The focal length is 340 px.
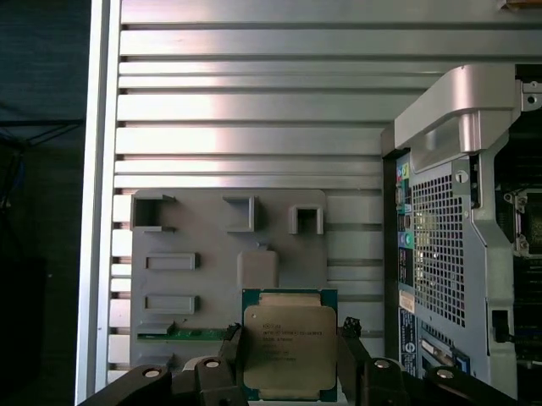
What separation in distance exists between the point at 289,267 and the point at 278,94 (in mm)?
200

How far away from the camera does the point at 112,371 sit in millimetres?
376

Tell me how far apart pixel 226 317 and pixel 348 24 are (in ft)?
1.207

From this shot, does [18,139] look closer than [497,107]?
No

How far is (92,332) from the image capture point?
0.380 meters

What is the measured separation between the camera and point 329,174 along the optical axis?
15.13 inches

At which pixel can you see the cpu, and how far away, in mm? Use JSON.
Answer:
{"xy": [290, 350], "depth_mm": 154}

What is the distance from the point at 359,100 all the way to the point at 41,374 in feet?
4.714

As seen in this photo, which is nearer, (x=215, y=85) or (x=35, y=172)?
(x=215, y=85)

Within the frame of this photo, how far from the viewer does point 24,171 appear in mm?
1261

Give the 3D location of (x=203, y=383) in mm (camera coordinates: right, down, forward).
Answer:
(-19, 51, 97)

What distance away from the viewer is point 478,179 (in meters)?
0.228

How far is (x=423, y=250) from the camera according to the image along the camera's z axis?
29.8cm

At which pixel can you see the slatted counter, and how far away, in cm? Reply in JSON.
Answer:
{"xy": [253, 85], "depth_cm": 39.2}

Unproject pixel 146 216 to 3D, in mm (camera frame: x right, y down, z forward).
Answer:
(-135, 9, 368)

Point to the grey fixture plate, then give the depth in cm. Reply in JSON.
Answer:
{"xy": [212, 246], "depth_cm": 37.5}

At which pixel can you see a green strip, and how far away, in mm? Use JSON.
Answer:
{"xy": [190, 334], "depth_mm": 355}

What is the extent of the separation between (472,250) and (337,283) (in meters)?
0.176

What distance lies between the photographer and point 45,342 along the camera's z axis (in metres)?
1.208

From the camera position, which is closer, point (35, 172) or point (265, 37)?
point (265, 37)

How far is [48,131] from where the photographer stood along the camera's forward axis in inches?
44.81
